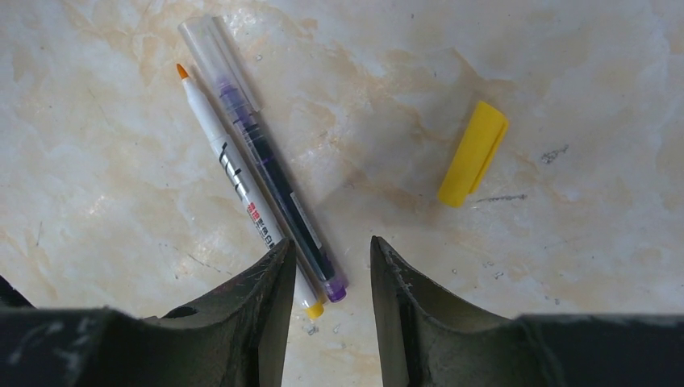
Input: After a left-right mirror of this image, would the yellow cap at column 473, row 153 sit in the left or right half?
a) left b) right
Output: a
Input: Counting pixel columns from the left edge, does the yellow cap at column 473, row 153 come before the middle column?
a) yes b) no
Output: b
